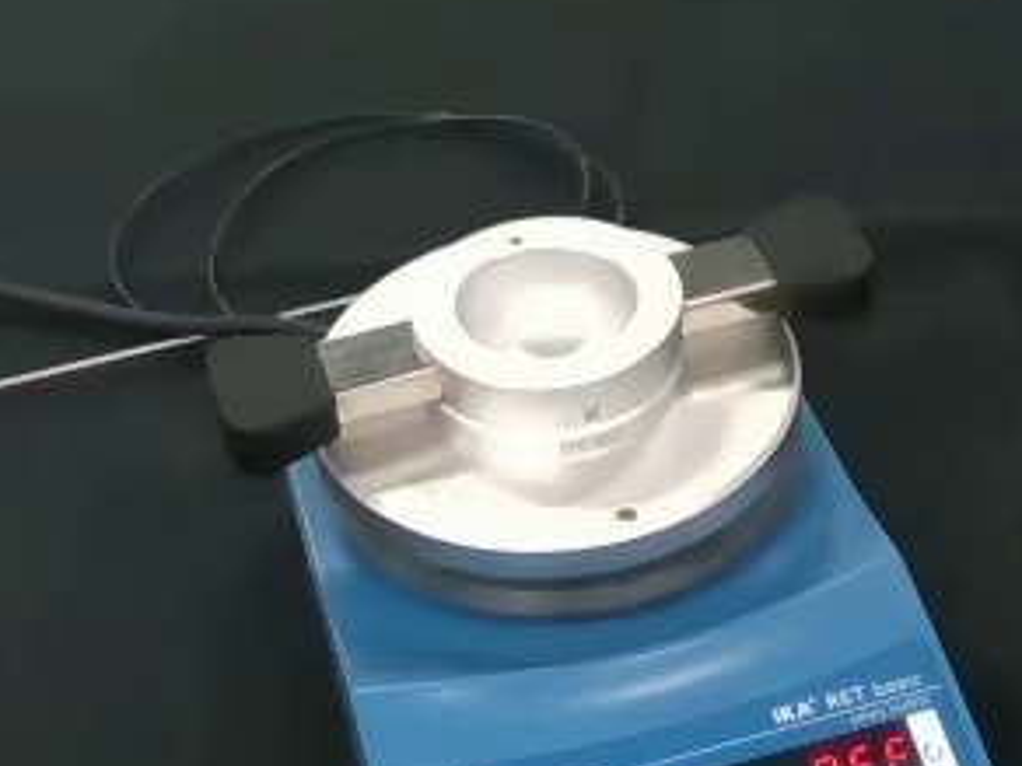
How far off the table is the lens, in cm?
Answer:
49.4
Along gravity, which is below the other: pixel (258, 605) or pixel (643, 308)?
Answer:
pixel (258, 605)
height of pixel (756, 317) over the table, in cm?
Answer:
10.1
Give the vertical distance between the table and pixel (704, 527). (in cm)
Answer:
8.0
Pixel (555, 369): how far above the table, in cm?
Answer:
11.4
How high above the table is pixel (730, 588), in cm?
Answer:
5.9
